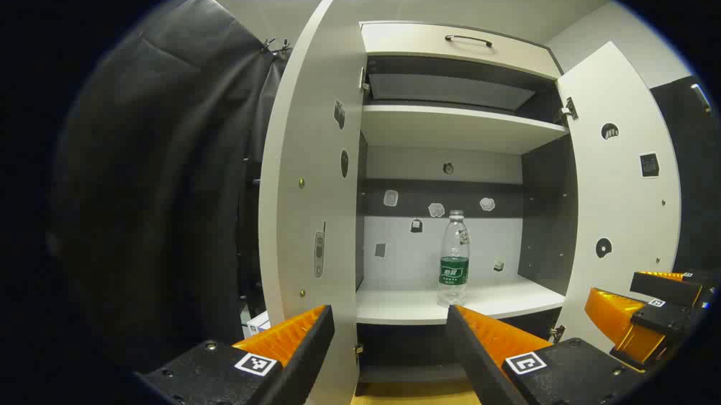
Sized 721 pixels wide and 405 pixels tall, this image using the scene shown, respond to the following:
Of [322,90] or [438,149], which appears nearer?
[322,90]

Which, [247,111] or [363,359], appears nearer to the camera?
[363,359]

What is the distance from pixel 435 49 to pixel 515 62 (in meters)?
0.19

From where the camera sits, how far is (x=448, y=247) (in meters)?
0.42

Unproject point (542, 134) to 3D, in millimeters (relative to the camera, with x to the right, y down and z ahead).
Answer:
(418, -190, 393)

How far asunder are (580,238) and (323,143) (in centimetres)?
49.2

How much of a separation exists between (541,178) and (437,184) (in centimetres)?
30.4

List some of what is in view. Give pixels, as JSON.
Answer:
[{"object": "clear plastic bottle", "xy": [455, 259]}, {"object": "handle", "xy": [468, 39]}]

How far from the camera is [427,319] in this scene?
354mm

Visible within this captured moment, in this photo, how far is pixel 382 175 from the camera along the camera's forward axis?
2.134ft

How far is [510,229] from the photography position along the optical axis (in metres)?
0.58

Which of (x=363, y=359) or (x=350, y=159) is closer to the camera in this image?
(x=350, y=159)

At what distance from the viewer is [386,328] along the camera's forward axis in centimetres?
59.4

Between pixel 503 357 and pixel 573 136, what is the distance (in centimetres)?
52.2

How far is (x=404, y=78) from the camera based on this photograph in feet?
1.68

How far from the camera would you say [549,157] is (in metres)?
0.43

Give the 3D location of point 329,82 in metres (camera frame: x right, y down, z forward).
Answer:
(-0.036, -0.140, 0.207)

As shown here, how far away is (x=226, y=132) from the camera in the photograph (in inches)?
23.96
